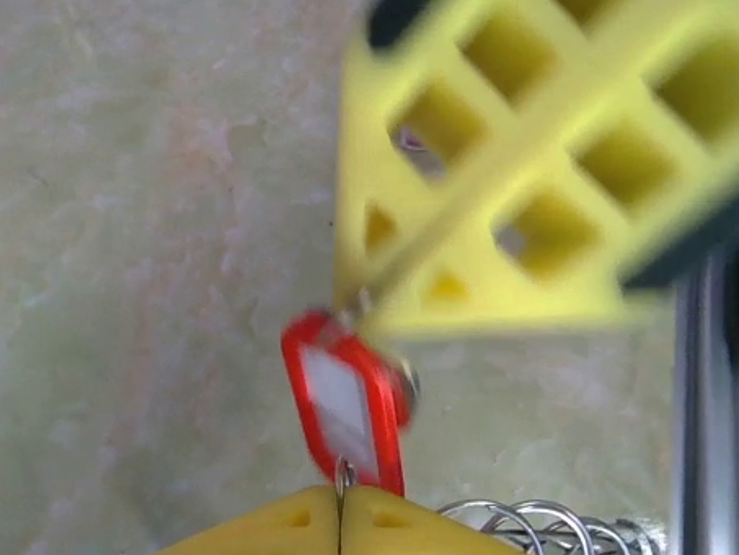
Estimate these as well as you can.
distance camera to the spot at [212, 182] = 41.2cm
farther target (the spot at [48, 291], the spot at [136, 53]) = The spot at [136, 53]
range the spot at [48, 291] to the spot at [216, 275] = 9.6cm
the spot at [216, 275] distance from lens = 36.3cm
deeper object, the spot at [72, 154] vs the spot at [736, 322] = The spot at [72, 154]
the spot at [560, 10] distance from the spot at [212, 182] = 36.4cm
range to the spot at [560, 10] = 7.2cm
